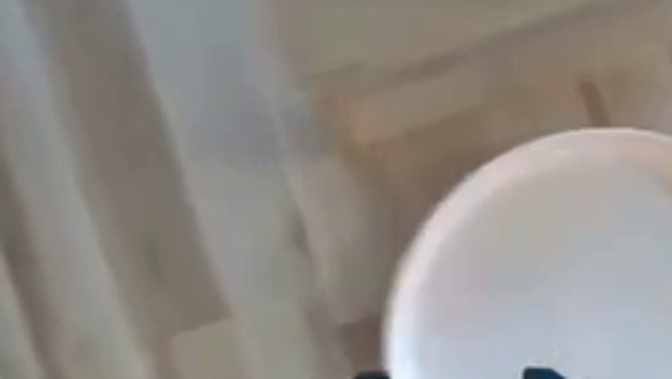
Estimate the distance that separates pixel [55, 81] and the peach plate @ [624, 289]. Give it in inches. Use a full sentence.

The distance from pixel [55, 81] to the peach plate @ [624, 289] is 10.6 inches.

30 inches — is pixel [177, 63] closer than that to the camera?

Yes.

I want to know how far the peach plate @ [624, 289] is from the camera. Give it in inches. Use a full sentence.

The peach plate @ [624, 289] sits 14.4 inches from the camera.

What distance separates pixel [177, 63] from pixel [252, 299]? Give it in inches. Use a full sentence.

distance from pixel [177, 63] to pixel [252, 299] is roughly 4.3 inches

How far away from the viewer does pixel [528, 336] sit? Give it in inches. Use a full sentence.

As far as I can tell, pixel [528, 336] is 14.4 inches from the camera.

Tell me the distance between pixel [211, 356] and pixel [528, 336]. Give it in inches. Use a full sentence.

The straight-line distance between pixel [211, 356] and pixel [528, 336] is 5.5 inches.

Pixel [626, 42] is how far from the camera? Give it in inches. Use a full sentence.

In camera coordinates, pixel [626, 42] has a depth of 14.7 inches.

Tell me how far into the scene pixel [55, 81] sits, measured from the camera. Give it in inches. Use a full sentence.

The range from the camera to pixel [55, 81] is 15.2 inches.

